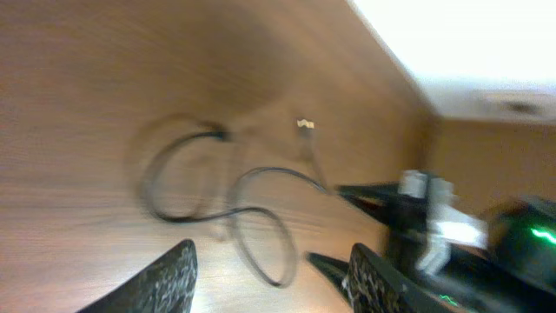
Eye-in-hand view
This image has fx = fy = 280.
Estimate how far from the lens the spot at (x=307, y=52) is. 0.446 metres
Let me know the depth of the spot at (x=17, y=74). 0.215 metres
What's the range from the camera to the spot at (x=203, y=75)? 0.326 metres
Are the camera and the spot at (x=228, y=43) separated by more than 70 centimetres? No
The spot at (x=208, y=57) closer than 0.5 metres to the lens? Yes
